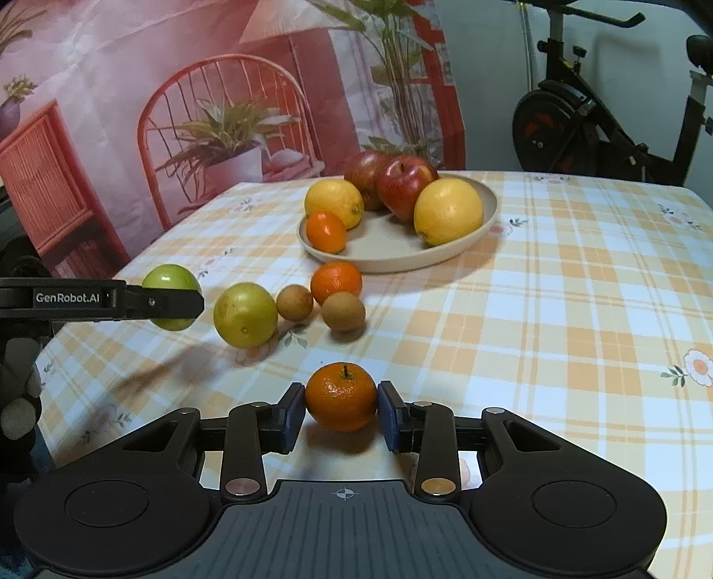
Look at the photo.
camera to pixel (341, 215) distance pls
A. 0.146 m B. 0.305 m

B

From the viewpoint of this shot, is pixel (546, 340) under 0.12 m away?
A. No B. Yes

A

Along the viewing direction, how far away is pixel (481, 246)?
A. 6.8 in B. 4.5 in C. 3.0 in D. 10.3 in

D

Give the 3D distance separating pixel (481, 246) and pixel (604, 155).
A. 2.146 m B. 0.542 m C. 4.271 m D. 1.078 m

D

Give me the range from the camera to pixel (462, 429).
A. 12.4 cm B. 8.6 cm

B

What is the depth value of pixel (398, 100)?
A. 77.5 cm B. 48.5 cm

A

